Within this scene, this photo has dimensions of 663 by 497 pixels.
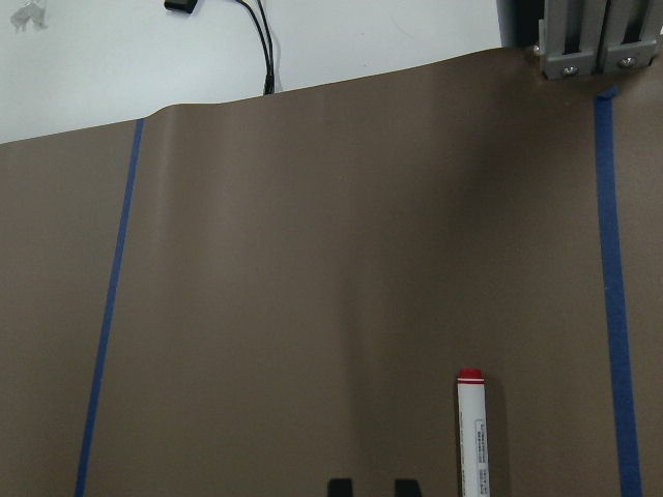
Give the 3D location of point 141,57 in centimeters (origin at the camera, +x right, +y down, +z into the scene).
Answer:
(-26.4, -26.3, 66.2)

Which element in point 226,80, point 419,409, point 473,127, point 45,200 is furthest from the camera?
point 226,80

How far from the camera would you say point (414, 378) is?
315mm

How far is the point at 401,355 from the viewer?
1.056 feet

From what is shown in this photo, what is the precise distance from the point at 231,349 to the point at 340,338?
0.092 m

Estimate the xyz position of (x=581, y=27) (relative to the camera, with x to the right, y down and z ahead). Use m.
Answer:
(0.145, -0.127, 0.276)

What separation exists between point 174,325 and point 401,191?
0.714ft

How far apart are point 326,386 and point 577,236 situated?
192 mm

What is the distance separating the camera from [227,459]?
1.156ft

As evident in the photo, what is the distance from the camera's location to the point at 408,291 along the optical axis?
13.02 inches

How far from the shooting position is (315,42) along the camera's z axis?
1.806 feet

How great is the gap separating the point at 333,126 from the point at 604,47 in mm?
193

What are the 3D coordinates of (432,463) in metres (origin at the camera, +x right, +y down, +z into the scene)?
(0.063, 0.135, 0.298)

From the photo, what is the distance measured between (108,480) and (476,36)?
52.2cm

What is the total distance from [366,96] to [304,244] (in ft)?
0.420

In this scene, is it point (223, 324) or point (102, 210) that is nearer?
point (223, 324)

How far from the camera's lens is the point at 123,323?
422mm

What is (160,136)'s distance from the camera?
17.99 inches

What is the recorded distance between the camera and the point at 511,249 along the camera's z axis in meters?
0.311

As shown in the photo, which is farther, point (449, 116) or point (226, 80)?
point (226, 80)

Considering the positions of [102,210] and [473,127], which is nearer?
[473,127]

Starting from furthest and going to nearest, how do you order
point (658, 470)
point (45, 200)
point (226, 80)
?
point (226, 80)
point (45, 200)
point (658, 470)

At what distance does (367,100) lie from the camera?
37.9cm
